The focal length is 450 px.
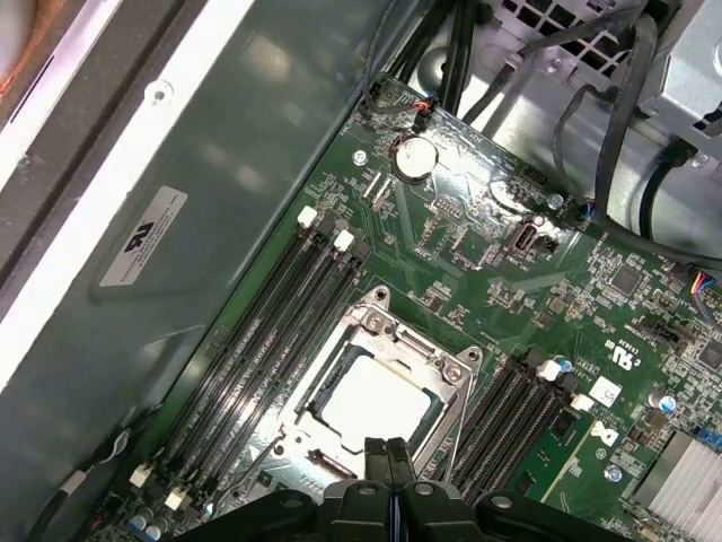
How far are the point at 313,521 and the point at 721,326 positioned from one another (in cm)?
23.2

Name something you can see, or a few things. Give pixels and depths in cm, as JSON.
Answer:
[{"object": "cpu cover", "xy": [449, 378], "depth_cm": 21.9}]

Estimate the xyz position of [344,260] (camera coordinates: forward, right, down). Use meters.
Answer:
(0.221, -0.008, -0.008)

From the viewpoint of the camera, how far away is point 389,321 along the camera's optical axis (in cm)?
22.1

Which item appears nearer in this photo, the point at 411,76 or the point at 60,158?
the point at 60,158

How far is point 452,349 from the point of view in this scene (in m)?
0.225

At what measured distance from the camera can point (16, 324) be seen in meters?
0.077

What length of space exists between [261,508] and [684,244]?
0.814ft

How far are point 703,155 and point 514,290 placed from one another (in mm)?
127

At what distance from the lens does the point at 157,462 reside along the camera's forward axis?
0.717ft

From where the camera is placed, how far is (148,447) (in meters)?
0.225

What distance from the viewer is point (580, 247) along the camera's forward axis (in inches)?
8.84

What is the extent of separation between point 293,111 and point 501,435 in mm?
178

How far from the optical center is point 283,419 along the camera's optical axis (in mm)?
225

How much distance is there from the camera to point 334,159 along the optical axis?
8.89 inches

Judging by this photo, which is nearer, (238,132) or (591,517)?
(238,132)

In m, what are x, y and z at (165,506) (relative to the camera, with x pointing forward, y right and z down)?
(0.227, -0.101, 0.118)
